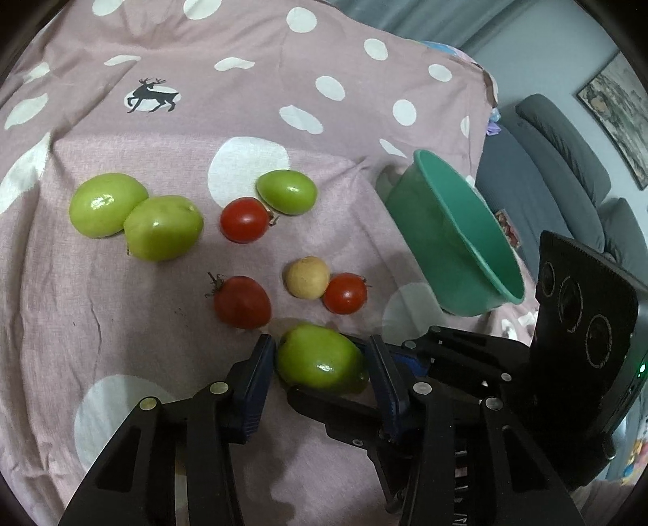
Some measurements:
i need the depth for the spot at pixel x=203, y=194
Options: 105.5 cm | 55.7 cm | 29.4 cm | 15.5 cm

15.5 cm

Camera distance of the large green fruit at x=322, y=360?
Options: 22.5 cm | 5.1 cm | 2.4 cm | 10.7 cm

10.7 cm

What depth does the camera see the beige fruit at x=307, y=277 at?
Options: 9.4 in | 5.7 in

5.7 in

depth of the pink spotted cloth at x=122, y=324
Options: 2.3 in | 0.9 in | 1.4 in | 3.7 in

3.7 in

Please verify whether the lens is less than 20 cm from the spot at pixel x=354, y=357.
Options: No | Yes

Yes

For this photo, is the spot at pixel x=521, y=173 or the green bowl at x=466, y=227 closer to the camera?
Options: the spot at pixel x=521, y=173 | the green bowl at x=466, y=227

the green bowl at x=466, y=227

